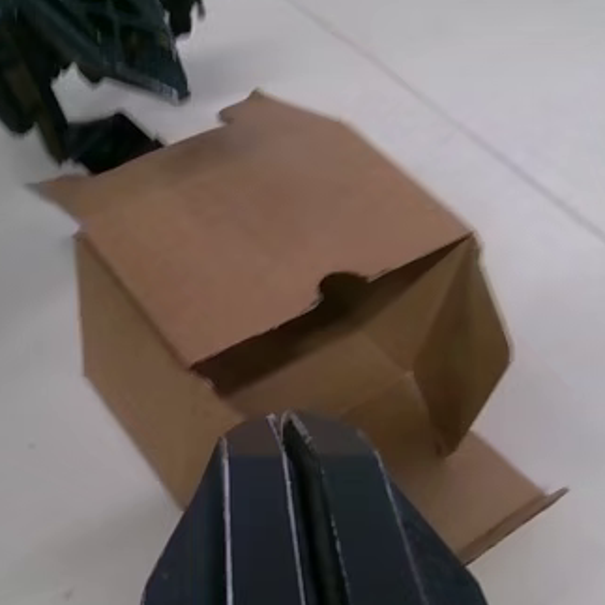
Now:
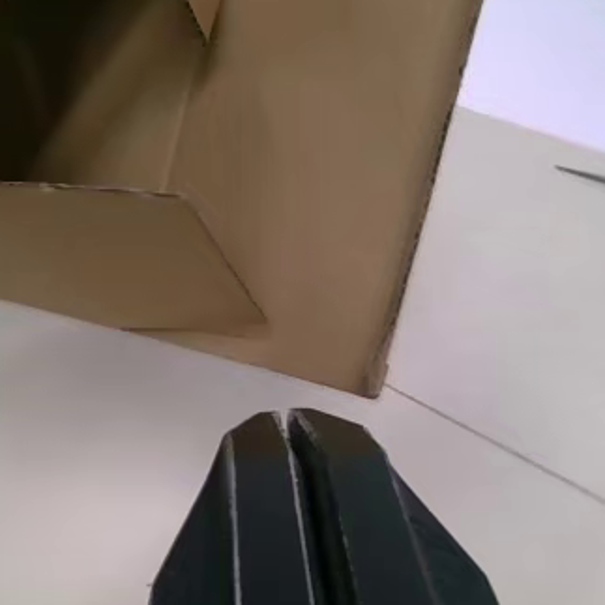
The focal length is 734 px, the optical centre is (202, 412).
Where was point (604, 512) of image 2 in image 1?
out of view
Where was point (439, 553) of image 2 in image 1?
on the gripper
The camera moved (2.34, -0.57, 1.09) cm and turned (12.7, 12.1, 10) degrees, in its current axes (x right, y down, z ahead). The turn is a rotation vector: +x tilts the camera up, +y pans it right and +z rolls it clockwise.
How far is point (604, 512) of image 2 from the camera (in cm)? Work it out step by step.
Match in image 1: out of view, so can't triangulate
Depth by eye ≈ 28.0 cm
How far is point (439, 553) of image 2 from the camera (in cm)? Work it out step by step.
Match in image 1: it moves with the camera, so can't triangulate
Depth by eye ≈ 6.7 cm
